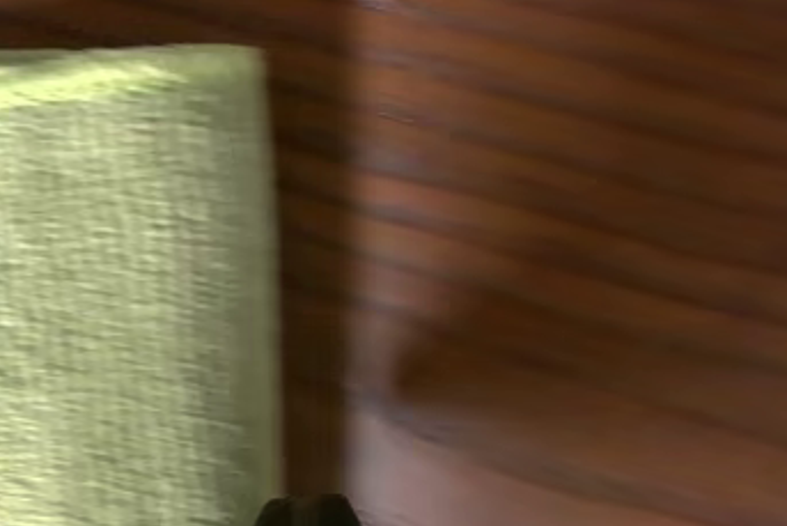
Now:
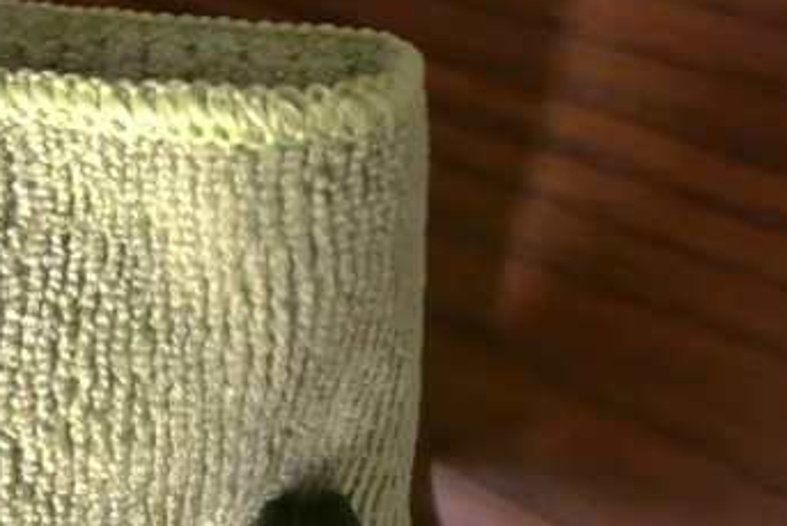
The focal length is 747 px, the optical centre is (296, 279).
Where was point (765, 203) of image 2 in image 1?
[392, 207]
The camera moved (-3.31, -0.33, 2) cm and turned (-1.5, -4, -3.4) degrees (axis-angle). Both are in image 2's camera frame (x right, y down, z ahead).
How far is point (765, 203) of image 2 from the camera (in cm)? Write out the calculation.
In image 1: (392, 207)
Lens distortion: small
Corrected for the turn = (392, 207) rotated by (1.5, 4, 3.4) degrees = (451, 194)
Parallax in x = 451 − 765 = -314 px
Pixels from centre = 451 − 296 = 155 px
Depth = (focal length × move right − pixels from centre × move ahead) ÷ parallax = (747 × (-3.31) − 155 × 2) ÷ (-314) = (-2472.57 − 310) ÷ (-314) = -2782.57 ÷ (-314) = 8.9 cm
